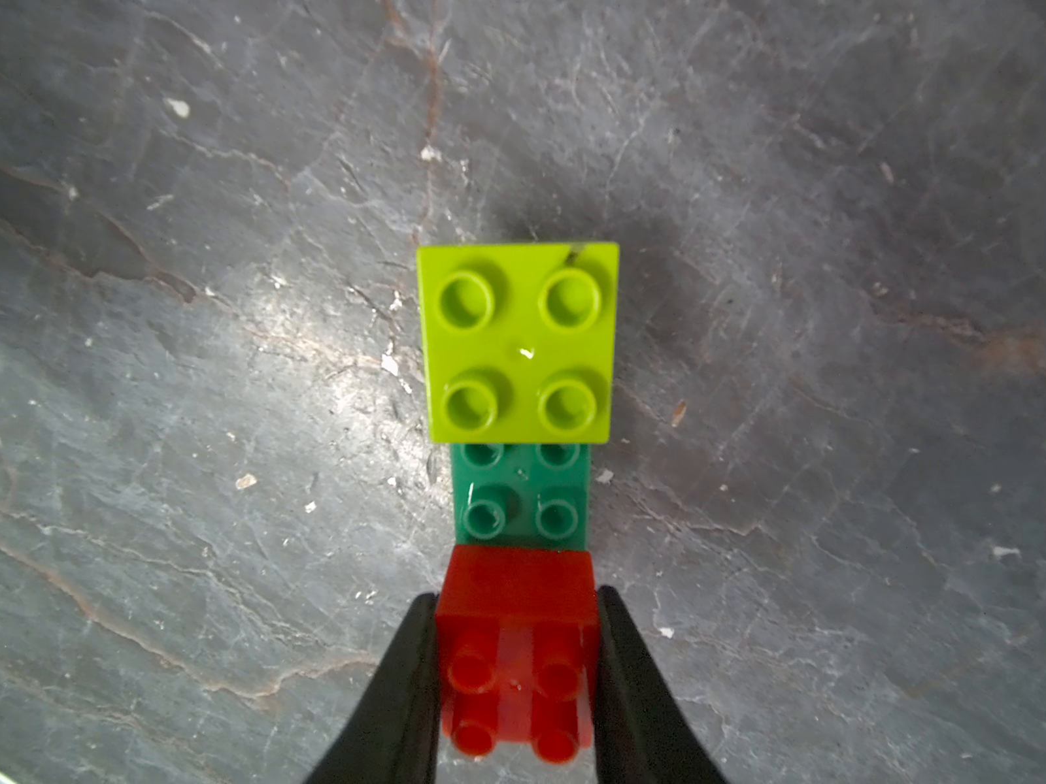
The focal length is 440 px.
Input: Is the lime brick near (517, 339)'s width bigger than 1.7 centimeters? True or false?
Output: True.
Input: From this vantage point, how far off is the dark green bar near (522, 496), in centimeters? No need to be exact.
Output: Somewhere near 9 centimeters.
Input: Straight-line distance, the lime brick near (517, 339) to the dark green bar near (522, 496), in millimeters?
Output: Roughly 34 millimeters.
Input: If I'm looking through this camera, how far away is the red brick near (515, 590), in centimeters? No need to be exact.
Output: Around 9 centimeters.
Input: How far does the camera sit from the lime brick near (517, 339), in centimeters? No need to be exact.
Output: It's 8 centimeters away.
